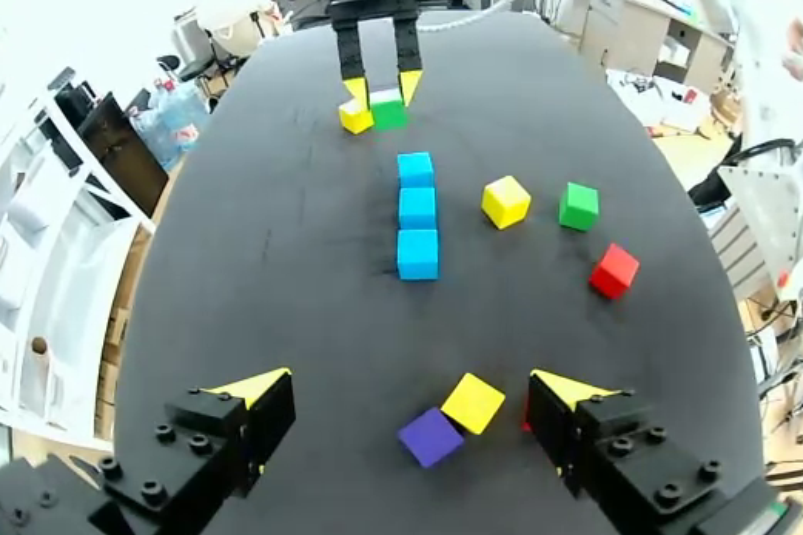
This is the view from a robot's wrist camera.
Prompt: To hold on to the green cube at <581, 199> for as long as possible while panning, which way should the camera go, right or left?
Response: right

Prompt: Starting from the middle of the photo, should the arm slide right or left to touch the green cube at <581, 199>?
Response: right

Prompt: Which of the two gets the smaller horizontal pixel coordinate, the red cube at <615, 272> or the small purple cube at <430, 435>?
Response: the small purple cube

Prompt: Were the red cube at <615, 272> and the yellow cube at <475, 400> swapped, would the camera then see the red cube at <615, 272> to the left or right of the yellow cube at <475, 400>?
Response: left

